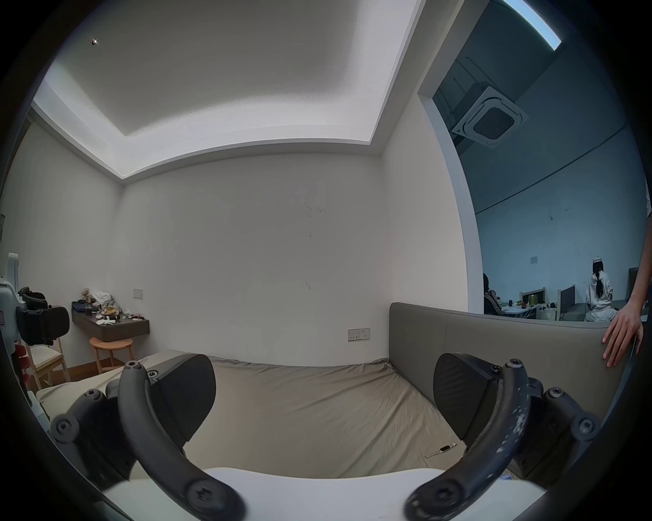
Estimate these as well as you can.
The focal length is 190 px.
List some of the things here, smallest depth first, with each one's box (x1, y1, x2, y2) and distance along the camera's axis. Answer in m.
1. white wall socket: [348, 329, 360, 341]; 1.426 m
2. white wall socket: [359, 328, 370, 340]; 1.431 m

